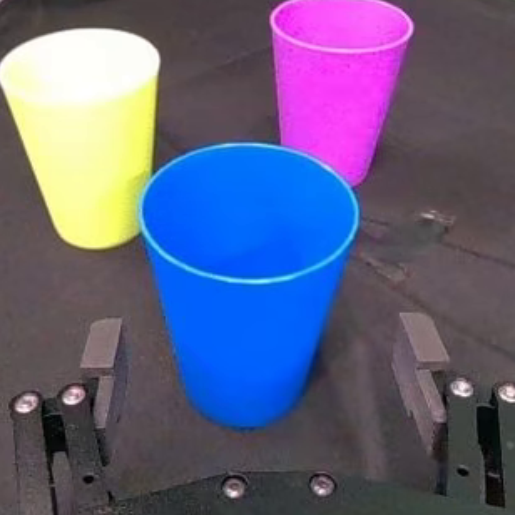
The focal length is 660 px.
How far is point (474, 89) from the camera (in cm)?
41.0
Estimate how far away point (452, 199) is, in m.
0.322
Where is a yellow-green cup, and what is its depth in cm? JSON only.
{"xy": [84, 72], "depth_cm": 28.9}
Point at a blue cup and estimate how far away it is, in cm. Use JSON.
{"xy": [248, 223], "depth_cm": 23.2}
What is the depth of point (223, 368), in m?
0.198
